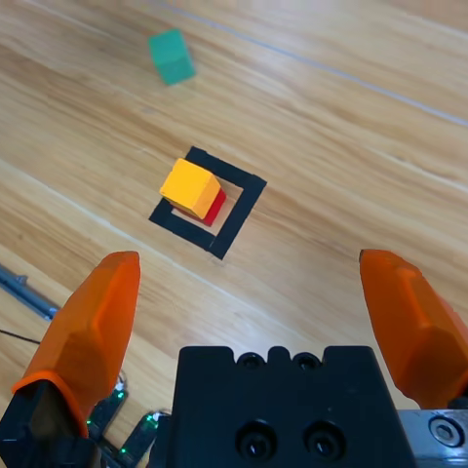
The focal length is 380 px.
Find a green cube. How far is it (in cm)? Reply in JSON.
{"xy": [171, 56], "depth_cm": 43.9}
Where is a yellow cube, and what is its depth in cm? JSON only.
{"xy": [190, 187], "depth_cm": 36.2}
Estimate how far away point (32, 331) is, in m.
0.45
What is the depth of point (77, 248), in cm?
45.7
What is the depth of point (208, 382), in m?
0.08
